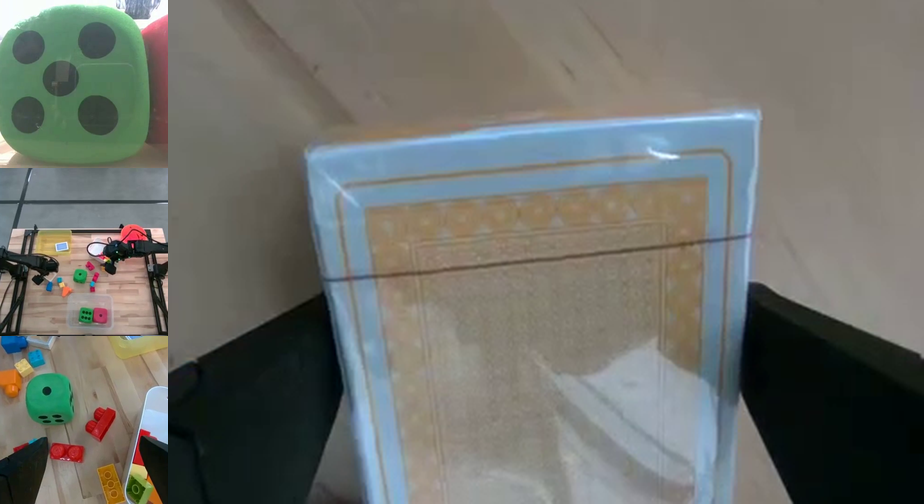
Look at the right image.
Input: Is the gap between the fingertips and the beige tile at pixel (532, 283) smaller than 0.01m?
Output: No.
